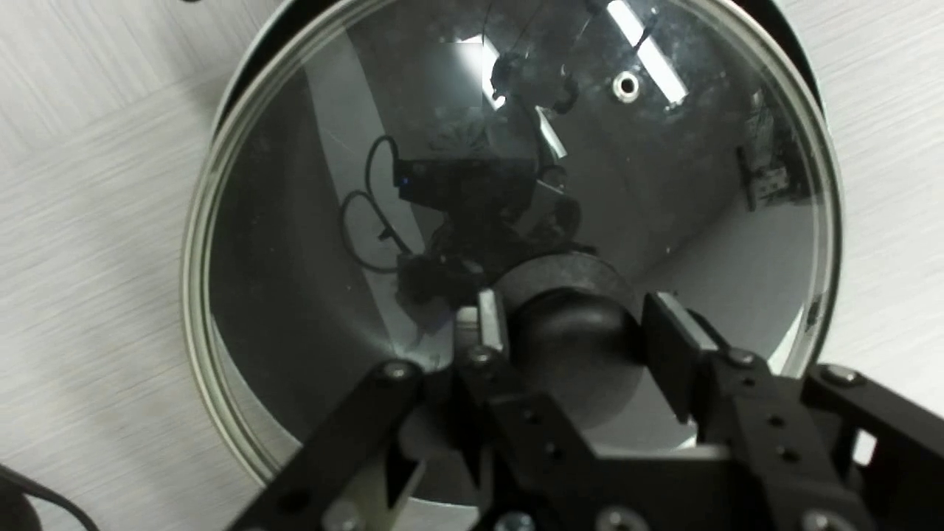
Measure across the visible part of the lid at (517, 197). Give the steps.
True span ≈ 24.5 cm
Opposite edges: (185, 262), (826, 137)
Span in pixels = √((826 - 185)² + (262 - 137)²) = 653 px
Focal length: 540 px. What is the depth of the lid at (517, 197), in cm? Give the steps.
Distance from the camera = focal length × true span / span in pixels = 540 × 24.5 / 653 = 20.3 cm
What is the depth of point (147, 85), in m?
0.257
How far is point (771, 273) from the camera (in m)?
0.220
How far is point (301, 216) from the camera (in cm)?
20.9
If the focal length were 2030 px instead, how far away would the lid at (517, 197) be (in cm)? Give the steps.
Distance from the camera = focal length × true span / span in pixels = 2030 × 24.5 / 653 = 76.2 cm
